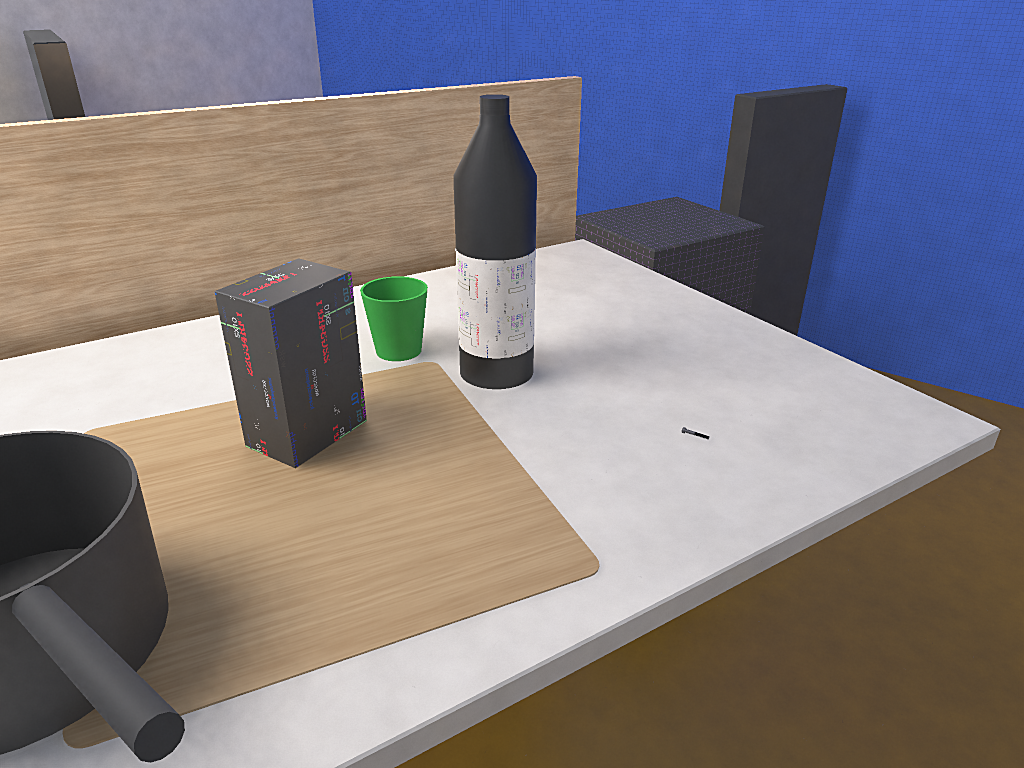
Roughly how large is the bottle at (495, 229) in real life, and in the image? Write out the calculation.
Physical span ≈ 31.4 cm
Edges: (495, 94), (495, 388)
Span in the image = 388 − 94 = 294 px
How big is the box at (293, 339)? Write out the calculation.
Physical span ≈ 18.4 cm
Edges: (279, 266), (317, 453)
Span in the image = √((317 − 279)² + (453 − 266)²) = 191 px
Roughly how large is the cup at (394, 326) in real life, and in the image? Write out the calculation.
Physical span ≈ 10.8 cm
Edges: (394, 277), (394, 360)
Span in the image = 360 − 277 = 83 px
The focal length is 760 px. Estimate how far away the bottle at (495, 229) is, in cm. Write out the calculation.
Distance from the camera = focal length × physical span ÷ span in the image = 760 × 31.4 ÷ 294 = 81.2 cm
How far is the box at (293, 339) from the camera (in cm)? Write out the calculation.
Distance from the camera = focal length × physical span ÷ span in the image = 760 × 18.4 ÷ 191 = 73.2 cm
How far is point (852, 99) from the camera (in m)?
2.512
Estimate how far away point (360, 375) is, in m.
0.779
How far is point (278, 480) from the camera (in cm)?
71.7
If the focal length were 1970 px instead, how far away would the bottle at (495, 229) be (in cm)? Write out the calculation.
Distance from the camera = focal length × physical span ÷ span in the image = 1970 × 31.4 ÷ 294 = 210.4 cm
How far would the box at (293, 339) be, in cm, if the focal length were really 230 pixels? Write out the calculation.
Distance from the camera = focal length × physical span ÷ span in the image = 230 × 18.4 ÷ 191 = 22.2 cm
